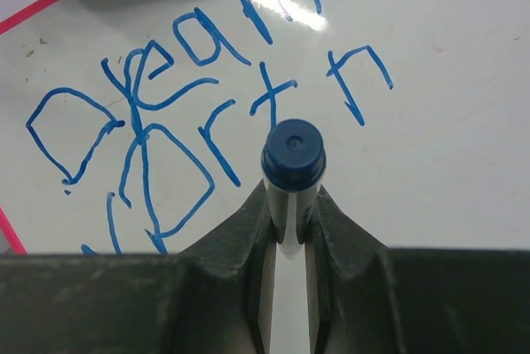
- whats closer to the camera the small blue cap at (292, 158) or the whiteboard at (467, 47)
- the small blue cap
